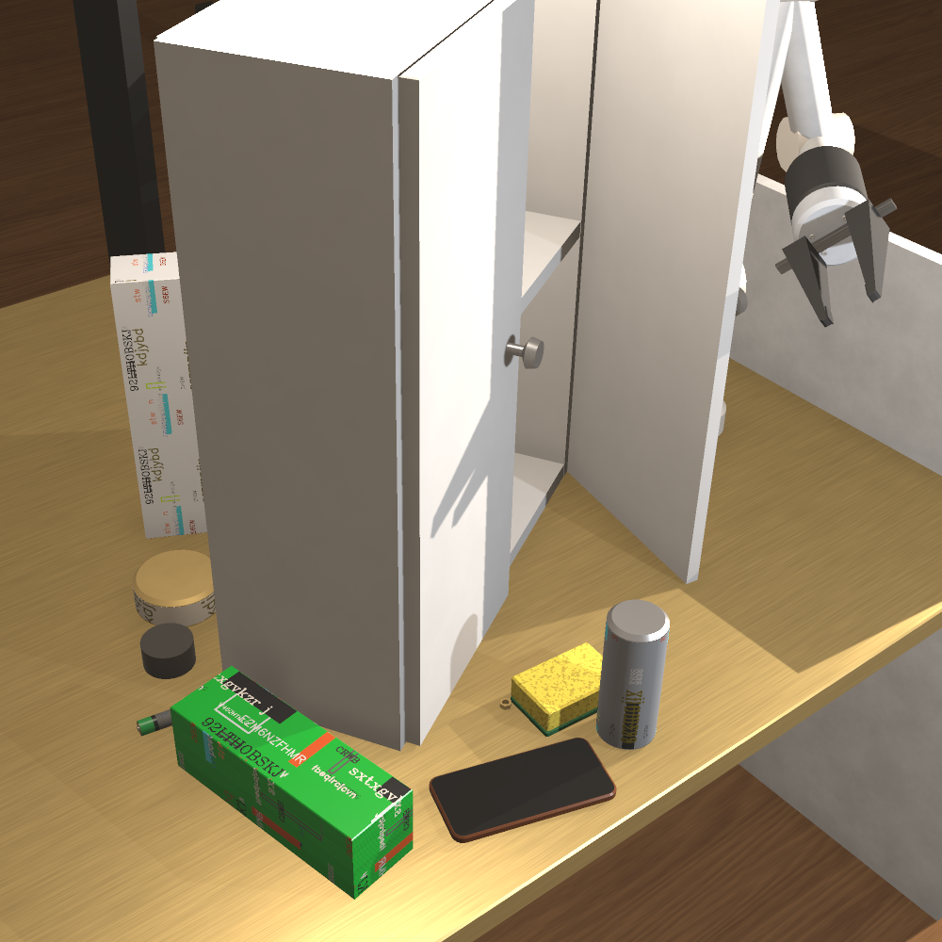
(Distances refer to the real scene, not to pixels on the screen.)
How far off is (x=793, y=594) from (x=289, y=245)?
683 millimetres

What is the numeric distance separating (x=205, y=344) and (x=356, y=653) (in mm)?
296

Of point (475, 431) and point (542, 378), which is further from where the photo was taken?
point (542, 378)

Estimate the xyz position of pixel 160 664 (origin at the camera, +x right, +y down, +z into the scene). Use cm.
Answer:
(-28.3, 17.6, 131.4)

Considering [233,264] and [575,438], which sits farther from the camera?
[575,438]

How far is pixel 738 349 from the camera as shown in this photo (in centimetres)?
179.7

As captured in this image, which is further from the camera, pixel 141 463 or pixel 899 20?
pixel 899 20

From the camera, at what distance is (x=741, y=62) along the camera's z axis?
115.4 centimetres

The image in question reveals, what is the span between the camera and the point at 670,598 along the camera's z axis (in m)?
1.432

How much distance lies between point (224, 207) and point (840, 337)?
0.881 metres

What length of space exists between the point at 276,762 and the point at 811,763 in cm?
104.2

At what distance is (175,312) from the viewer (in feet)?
4.432

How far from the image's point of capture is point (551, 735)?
1.276m

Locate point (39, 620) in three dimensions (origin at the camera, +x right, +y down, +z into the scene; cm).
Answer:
(-41.5, 14.4, 138.8)

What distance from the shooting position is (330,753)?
1.159 meters

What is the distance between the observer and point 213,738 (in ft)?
3.839

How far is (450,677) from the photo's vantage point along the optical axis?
130.1cm
